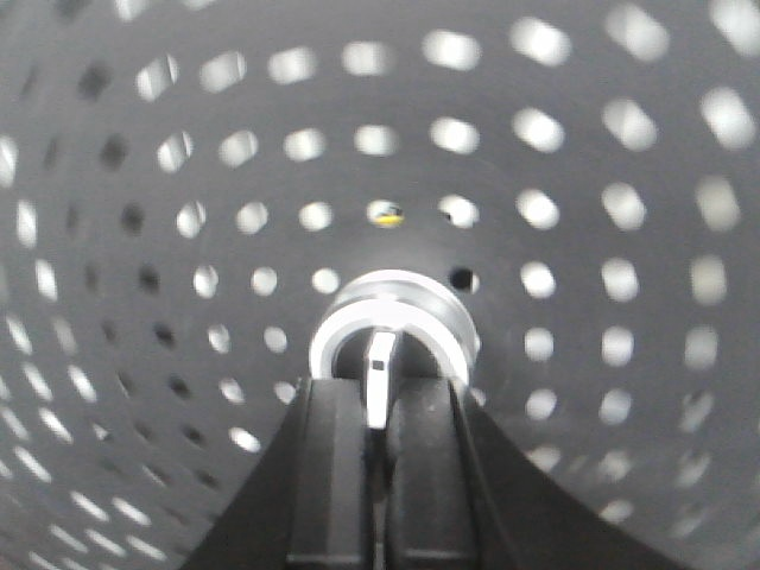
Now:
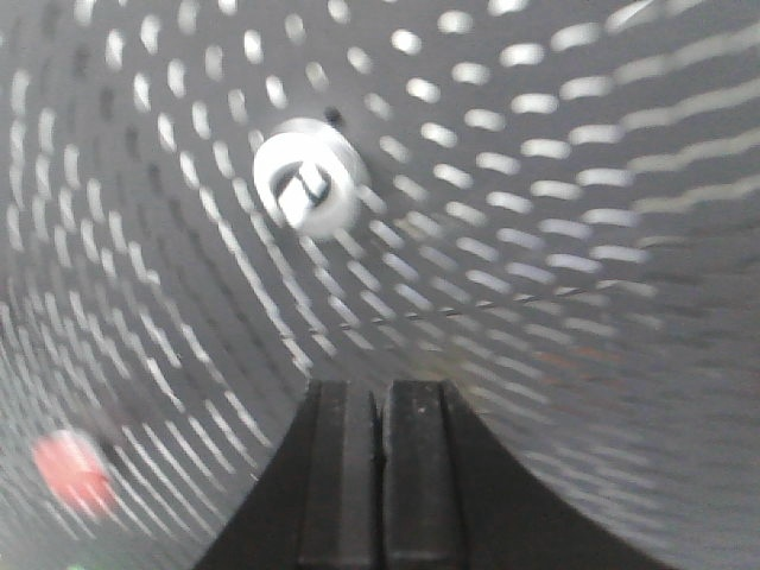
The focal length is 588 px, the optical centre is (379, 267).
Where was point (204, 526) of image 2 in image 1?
out of view
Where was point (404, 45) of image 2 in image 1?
[629, 213]
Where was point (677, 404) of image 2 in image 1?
out of view
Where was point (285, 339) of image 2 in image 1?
hidden
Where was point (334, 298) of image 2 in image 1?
hidden
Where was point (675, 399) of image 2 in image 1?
out of view
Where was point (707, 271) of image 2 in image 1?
out of view
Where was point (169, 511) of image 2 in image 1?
out of view
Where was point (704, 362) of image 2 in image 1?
out of view
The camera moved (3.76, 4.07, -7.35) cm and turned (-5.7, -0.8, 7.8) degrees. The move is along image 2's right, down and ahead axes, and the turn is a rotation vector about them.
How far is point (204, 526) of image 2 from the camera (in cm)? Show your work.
Match in image 1: out of view, so can't triangulate
Depth: about 39.5 cm
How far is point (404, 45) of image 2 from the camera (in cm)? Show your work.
Match in image 1: (629, 213)
Lens distortion: small
Without the rotation = (629, 213) rotated by (5.7, 0.8, -7.8) degrees = (629, 118)
Shift in x = 629 - 404 = 225 px
Pixels from centre = 629 - 379 = 250 px
Depth = (focal length * move right - pixels from centre * move ahead) / shift = (588 * 3.76 - 250 * (-7.35)) / 225 = (2210.88 - (-1837.5)) / 225 = 4048.38 / 225 = 18.0 cm
